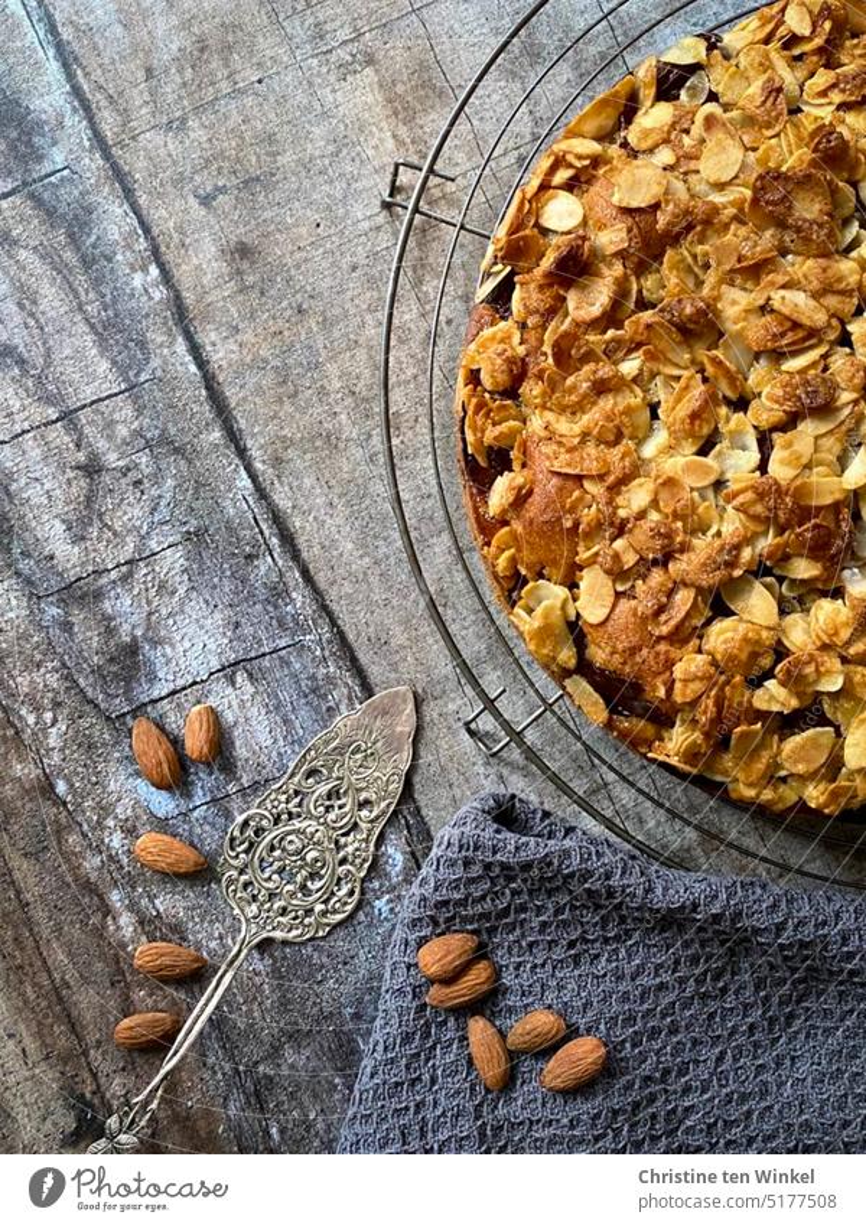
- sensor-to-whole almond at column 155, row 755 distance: 552 mm
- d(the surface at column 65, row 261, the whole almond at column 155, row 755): 156 mm
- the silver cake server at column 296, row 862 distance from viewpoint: 550 mm
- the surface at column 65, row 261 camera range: 570 mm
